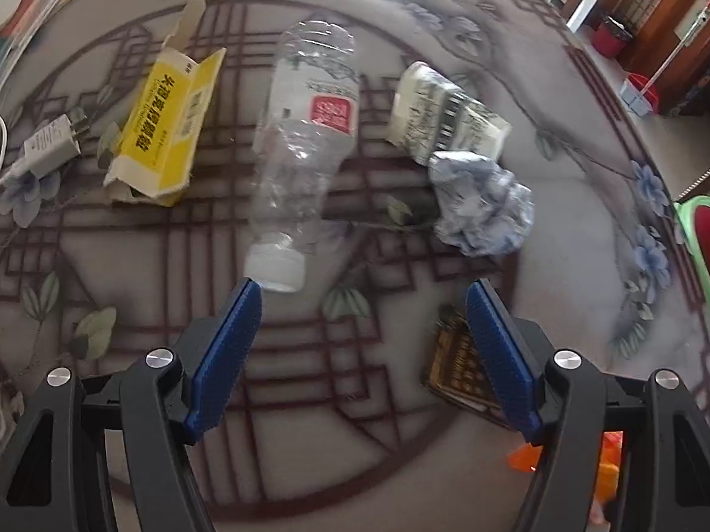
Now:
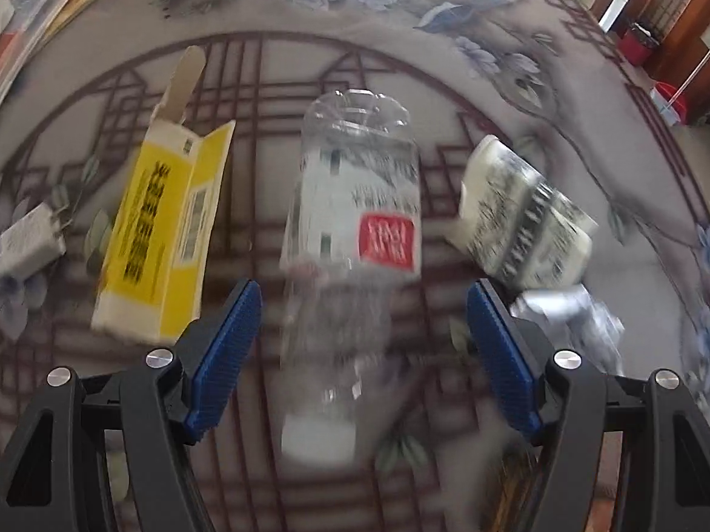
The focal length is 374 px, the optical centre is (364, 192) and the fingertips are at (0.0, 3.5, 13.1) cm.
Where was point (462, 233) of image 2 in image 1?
[396, 129]
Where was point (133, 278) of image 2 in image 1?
[142, 148]
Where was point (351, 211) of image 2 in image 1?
[306, 93]
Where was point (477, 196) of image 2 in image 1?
[408, 102]
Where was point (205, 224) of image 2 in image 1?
[199, 113]
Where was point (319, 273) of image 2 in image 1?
[280, 131]
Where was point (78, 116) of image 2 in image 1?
[93, 58]
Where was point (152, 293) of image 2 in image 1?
[155, 161]
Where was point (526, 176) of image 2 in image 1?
[447, 86]
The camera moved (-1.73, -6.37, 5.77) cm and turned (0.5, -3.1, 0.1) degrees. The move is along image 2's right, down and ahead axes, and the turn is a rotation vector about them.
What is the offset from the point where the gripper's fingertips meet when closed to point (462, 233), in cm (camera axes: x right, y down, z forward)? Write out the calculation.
Same point in image 1: (396, 129)
Lens distortion: small
Without the rotation = (396, 129) rotated by (-0.5, 3.1, -0.1) degrees = (416, 132)
Shift in y = 132 − 233 = -101 px
Pixels from centre = 132 − 192 = -60 px
Depth = (focal length × move down − pixels from centre × move ahead) / shift = (374 × (-6.37) − (-60) × 5.77) / (-101) = (-2382.38 − (-346.2)) / (-101) = -2036.18 / (-101) = 20.2 cm
Right of the camera ≈ 5.5 cm
Down from the camera ≈ 2.3 cm
Offset = (right, down, depth) − fingertips = (5.5, 2.3, 20.2) − (0.0, 3.5, 13.1) = (5.5, -1.2, 7.1) cm
Is that point where the fingertips would close? no
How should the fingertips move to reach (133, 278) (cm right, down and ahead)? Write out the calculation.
Same point in image 1: (142, 148)
Lens distortion: too large to triangulate
Estimated depth ≈ 14.3 cm
Right of the camera ≈ -10.5 cm
Down from the camera ≈ 3.9 cm
Offset = (right, down, depth) − fingertips = (-10.5, 3.9, 14.3) − (0.0, 3.5, 13.1) = (-10.5, 0.4, 1.2) cm
Is that point where the fingertips would close? no
